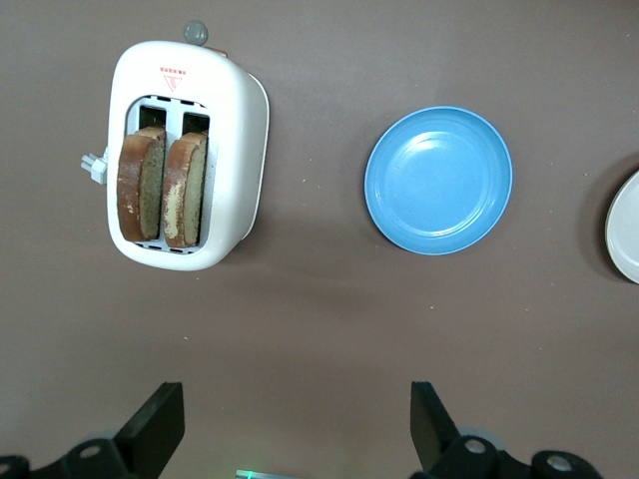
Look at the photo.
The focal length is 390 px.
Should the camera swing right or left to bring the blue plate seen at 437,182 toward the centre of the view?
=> right
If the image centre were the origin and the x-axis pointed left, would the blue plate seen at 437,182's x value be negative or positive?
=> negative
